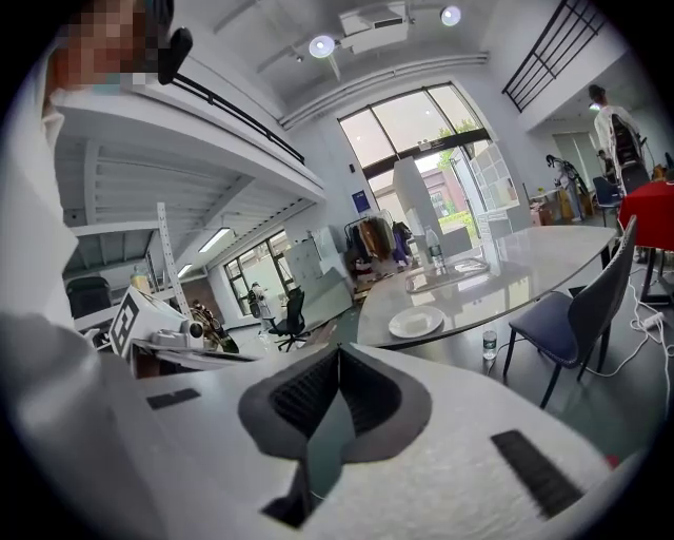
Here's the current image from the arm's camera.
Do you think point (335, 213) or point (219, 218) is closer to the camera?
point (219, 218)

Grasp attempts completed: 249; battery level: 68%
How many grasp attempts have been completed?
249 grasp attempts

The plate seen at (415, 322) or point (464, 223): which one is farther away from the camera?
point (464, 223)

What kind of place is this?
It is a bright, high-ceilinged indoor workspace with tables, chairs and large windows.

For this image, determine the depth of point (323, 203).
3.72 meters

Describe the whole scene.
A fisheye view shows a large white room with a raised level, railings and a tall glass entrance. A shiny table holds a plate, a tray and a bottle, with a dark chair beside it and another bottle on the floor. Clothes hang on a rack near the entrance, and people are partly visible at the sides.

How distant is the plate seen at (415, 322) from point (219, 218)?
3.77 meters

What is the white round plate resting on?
The glossy table

